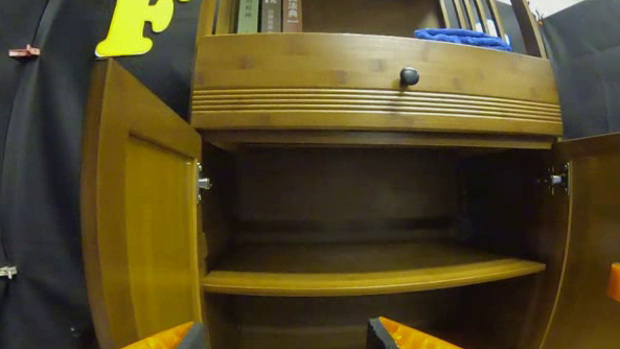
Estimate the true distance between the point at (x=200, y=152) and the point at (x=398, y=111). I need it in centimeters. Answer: Roughly 26.9 cm in a straight line.
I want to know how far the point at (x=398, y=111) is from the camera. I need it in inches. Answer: Roughly 16.9 in from the viewpoint.
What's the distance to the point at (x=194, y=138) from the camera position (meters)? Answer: Maybe 0.378 m.
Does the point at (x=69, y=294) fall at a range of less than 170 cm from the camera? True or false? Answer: true
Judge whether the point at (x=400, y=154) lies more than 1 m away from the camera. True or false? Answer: false
